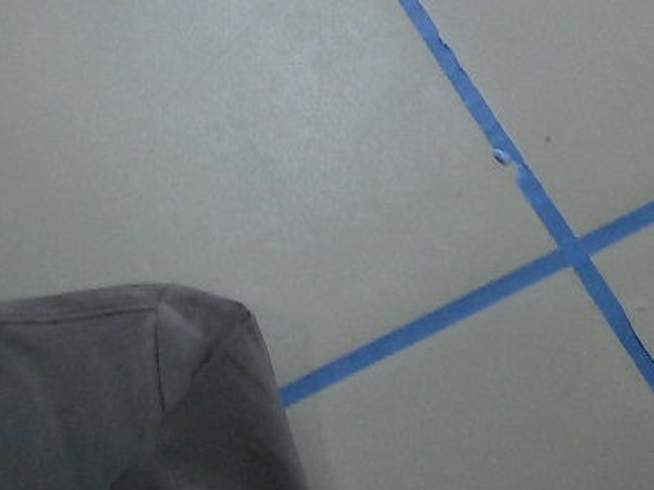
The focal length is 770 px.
Depth estimate for the spot at column 586, row 141, please.
41 centimeters

Work out which of the spot at column 24, row 357 and the spot at column 375, row 9 is closer to the camera.
the spot at column 24, row 357

Is the spot at column 477, row 330 less than 60 centimeters out from the lens?
yes

Not the pixel distance, the real one: how far is the spot at column 477, row 330 from the spot at column 375, row 9?
19 centimeters

What distance separates the spot at column 171, row 25 from the camera?
44 centimeters

What's the straight distance from the spot at column 586, row 141 over to the spot at column 62, row 19?
30 centimeters

Given the spot at column 510, row 340 and the spot at column 62, row 19, return the one farther from the camera.
the spot at column 62, row 19

